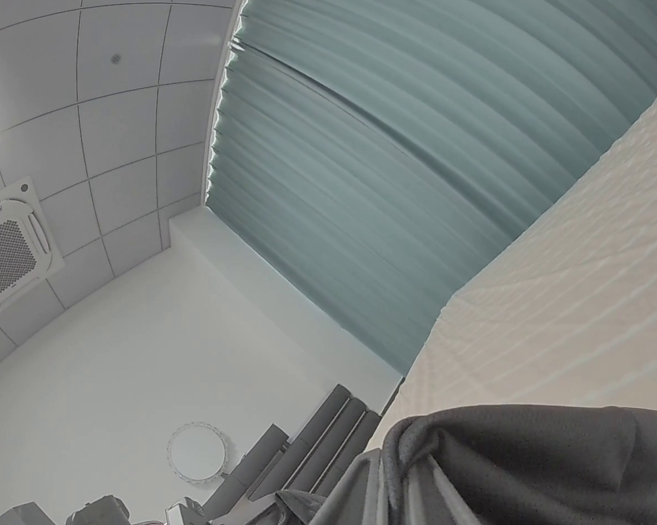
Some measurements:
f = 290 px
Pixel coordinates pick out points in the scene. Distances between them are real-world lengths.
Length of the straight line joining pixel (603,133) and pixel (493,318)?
3.9 ft
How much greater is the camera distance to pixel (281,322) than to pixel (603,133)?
5.4 ft
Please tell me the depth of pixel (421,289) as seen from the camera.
6.7 ft
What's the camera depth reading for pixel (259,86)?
6.9 ft
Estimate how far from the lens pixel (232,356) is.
8.4 ft
